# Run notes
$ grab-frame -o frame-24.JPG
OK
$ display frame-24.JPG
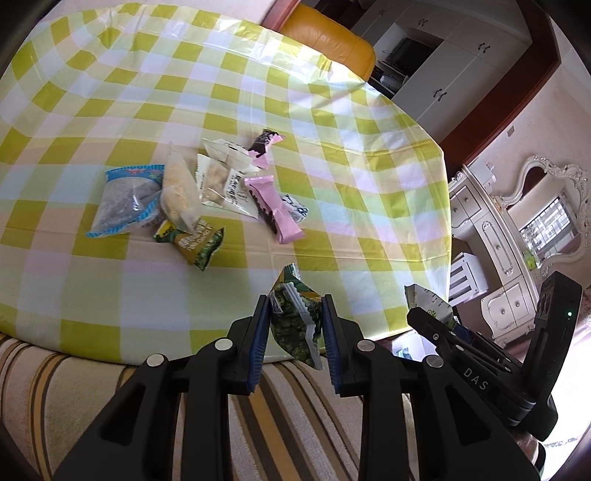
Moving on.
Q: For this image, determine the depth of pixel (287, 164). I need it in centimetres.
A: 33.7 cm.
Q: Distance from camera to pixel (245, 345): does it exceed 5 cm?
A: Yes.
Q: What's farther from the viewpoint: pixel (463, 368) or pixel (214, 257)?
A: Pixel (214, 257).
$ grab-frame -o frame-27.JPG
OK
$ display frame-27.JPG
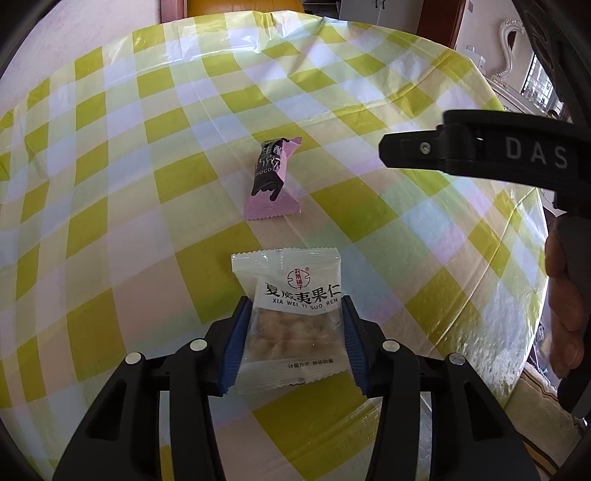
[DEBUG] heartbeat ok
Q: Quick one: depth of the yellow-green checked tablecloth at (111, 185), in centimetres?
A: 17.5 cm.
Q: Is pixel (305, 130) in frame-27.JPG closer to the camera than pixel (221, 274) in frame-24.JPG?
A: No.
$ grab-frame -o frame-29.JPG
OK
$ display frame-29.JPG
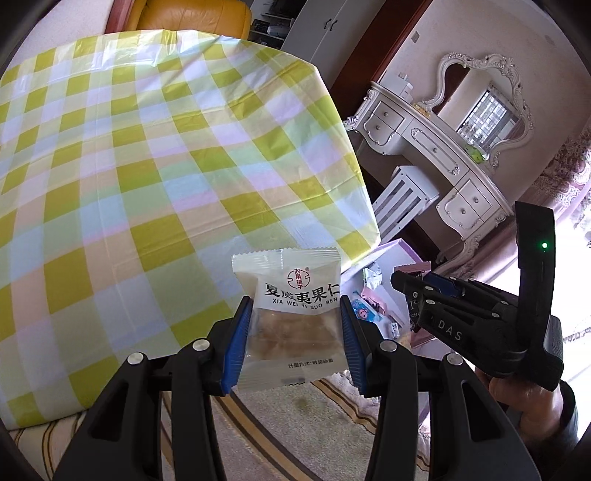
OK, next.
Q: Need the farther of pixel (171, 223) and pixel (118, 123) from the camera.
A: Pixel (118, 123).
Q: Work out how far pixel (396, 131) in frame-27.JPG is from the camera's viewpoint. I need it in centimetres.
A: 25.5 cm.
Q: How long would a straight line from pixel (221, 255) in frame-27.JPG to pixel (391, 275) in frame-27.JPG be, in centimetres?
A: 11.6 cm.
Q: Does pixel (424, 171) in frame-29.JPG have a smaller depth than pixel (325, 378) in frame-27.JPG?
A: No.
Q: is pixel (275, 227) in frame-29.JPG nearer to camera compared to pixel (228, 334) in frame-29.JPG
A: No.
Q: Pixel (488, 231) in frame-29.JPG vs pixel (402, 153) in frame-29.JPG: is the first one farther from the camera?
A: No.
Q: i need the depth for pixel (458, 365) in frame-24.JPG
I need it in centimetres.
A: 10.5 cm.
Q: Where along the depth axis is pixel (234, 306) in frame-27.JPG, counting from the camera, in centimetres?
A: 12.8 cm.
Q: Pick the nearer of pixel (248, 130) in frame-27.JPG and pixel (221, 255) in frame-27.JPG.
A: Pixel (221, 255) in frame-27.JPG.
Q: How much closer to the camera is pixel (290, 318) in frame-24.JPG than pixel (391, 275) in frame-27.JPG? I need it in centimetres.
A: 3.8 cm.
